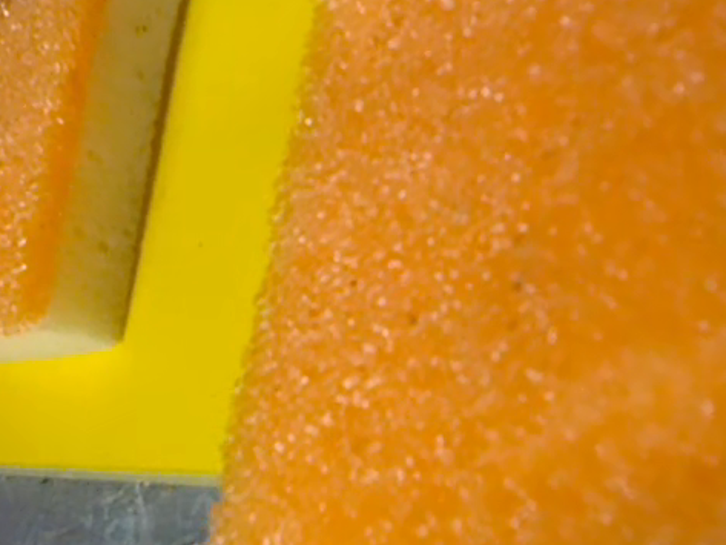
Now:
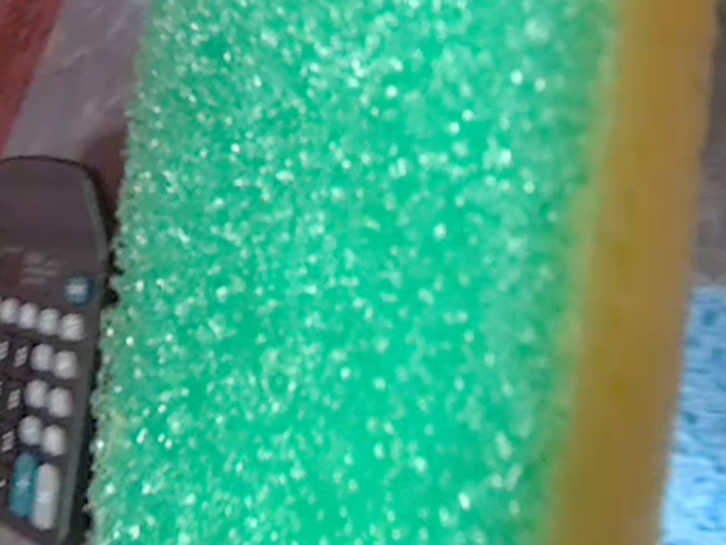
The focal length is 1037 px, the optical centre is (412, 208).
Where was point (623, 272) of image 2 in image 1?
moved
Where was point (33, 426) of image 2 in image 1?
out of view
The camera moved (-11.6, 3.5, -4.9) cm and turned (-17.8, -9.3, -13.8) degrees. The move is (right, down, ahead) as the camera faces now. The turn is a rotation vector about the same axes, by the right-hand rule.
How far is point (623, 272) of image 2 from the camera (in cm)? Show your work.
Match in image 1: it moved, so can't triangulate
Depth by eye ≈ 8.9 cm
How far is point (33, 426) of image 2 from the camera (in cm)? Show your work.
Match in image 1: out of view, so can't triangulate
Depth by eye ≈ 42.4 cm
